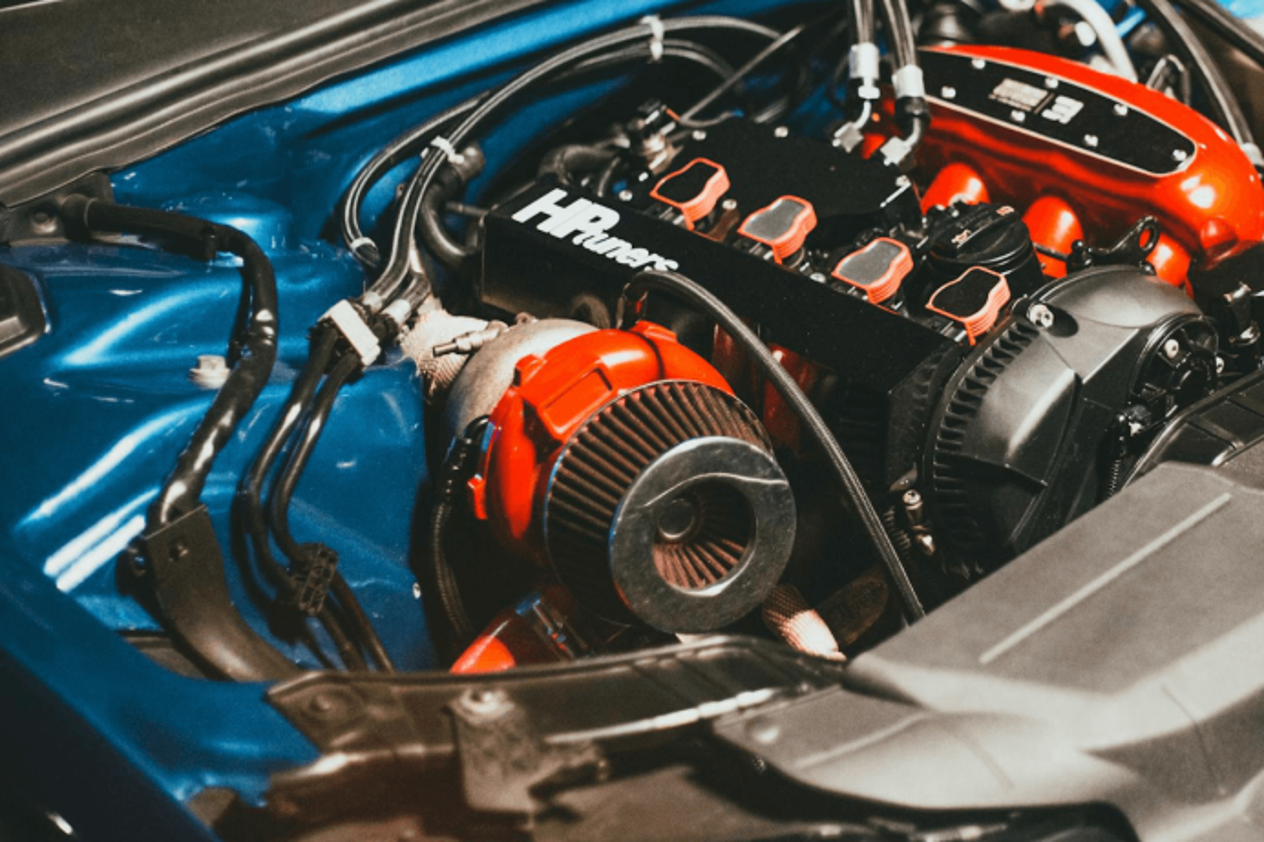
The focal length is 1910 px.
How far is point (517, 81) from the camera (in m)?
1.63
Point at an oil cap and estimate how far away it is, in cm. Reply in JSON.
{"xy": [983, 245], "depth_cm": 142.0}
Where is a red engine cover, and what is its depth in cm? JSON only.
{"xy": [1087, 152], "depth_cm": 154.2}
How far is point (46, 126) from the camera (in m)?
1.44
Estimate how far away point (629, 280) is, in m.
1.43
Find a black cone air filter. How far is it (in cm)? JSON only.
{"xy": [669, 510], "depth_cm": 124.5}
